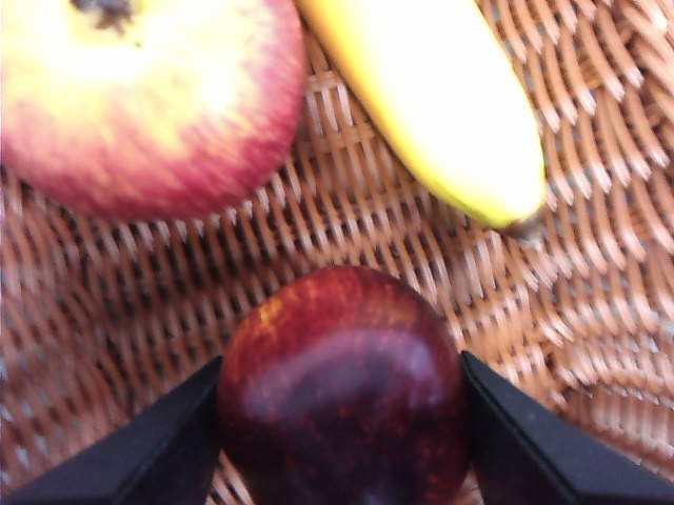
Q: The spot at pixel x=114, y=36 and the spot at pixel x=86, y=349: distance? Report lengths in inches.
A: approx. 3.6 inches
Q: the depth at the spot at pixel x=114, y=36? Report lengths in inches.
A: approx. 3.3 inches
Q: Compute the depth difference, the spot at pixel x=519, y=135 minus the spot at pixel x=124, y=159. Report lengths in inches.
A: approx. 1.2 inches
Q: Report the depth value at the spot at pixel x=78, y=471. Report lengths in inches.
A: approx. 2.9 inches
Q: Where along the depth axis is the spot at pixel x=497, y=299, counting from the camera? Report lengths in inches.
A: approx. 6.3 inches
Q: Check: the spot at pixel x=378, y=475 nearer than 2 inches to camera? Answer yes or no.
A: no
Q: Depth reading at the spot at pixel x=86, y=349? Report lengths in inches.
A: approx. 5.4 inches
